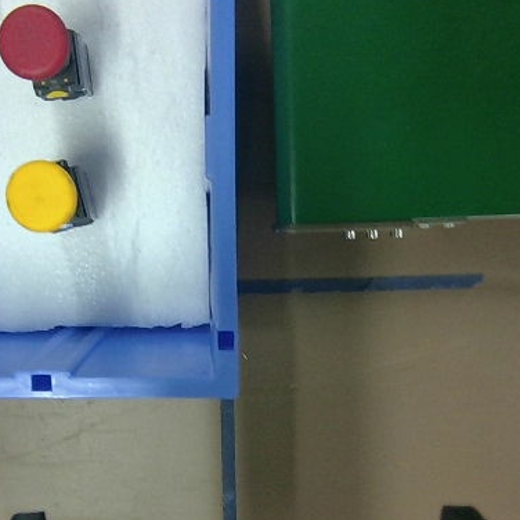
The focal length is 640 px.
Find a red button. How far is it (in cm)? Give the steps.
Position in the image: (33, 35)
Edges: (33, 4), (33, 79)
Size in the image = 79 - 4 = 75 px
Physical size ≈ 3.8 cm
Depth = focal length * physical size / size in the image = 640 * 3.8 / 75 = 32.4 cm
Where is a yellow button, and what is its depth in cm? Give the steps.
Position in the image: (42, 194)
Edges: (42, 161), (42, 231)
Size in the image = 231 - 161 = 70 px
Physical size ≈ 3.8 cm
Depth = focal length * physical size / size in the image = 640 * 3.8 / 70 = 34.7 cm
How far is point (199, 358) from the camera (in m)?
0.363
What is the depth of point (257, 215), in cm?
45.5
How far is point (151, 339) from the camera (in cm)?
41.4
